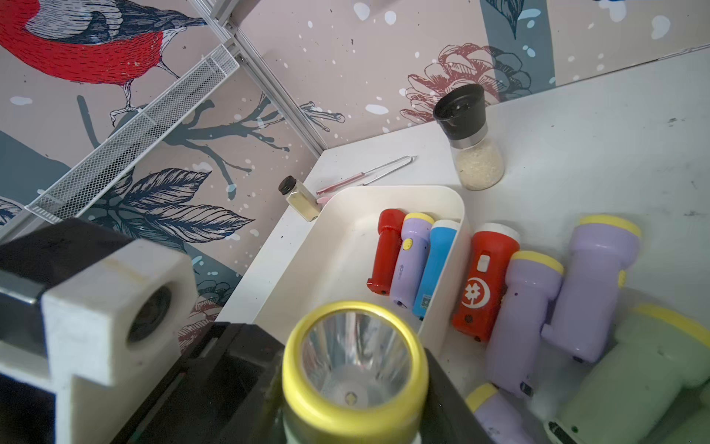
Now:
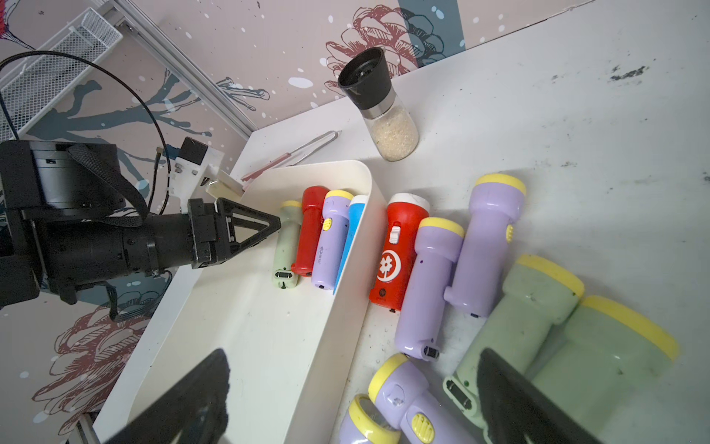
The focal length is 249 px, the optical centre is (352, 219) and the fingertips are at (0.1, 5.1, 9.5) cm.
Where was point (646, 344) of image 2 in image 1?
out of view
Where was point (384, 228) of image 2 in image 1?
[469, 255]
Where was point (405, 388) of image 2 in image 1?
[500, 421]
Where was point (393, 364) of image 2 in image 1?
[484, 394]
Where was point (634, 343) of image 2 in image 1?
out of view
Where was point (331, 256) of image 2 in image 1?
[410, 275]
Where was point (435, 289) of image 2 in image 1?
[534, 325]
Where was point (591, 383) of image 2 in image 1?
out of view
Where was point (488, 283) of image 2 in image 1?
[600, 328]
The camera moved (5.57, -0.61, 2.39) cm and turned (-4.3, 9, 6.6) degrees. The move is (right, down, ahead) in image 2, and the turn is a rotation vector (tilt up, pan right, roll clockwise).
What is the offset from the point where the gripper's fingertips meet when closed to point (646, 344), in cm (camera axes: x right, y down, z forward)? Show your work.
Same point in image 1: out of view, so can't triangulate
Estimated depth ≈ 14.1 cm
Right of the camera ≈ 16.7 cm
Down from the camera ≈ 6.7 cm
From the fingertips = (right, down, depth) − fingertips = (16.7, 6.7, 14.1) − (0.1, 5.1, 9.5) = (16.6, 1.6, 4.6) cm
Between the fingers? no
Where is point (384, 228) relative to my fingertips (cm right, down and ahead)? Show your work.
Same point in image 1: (469, 255)
Lens distortion: small
Without the rotation = (469, 255) rotated by (4.3, -9, -6.6) degrees = (426, 224)
Shift in x = 426 − 384 = 42 px
Pixels from centre = 426 − 352 = 74 px
Depth = (focal length × move right − pixels from centre × move ahead) ÷ shift = (249 × 5.57 − 74 × 2.39) ÷ 42 = (1386.93 − 176.86) ÷ 42 = 1210.07 ÷ 42 = 28.8 cm
Right of the camera = (x − centre x) × depth ÷ focal length = (384 − 352) × 28.8 ÷ 249 = 3.7 cm
Down from the camera = (y − centre y) × depth ÷ focal length = (228 − 219) × 28.8 ÷ 249 = 1.0 cm
From the fingertips = (right, down, depth) − fingertips = (3.7, 1.0, 28.8) − (0.1, 5.1, 9.5) = (3.6, -4.1, 19.3) cm
Between the fingers? no
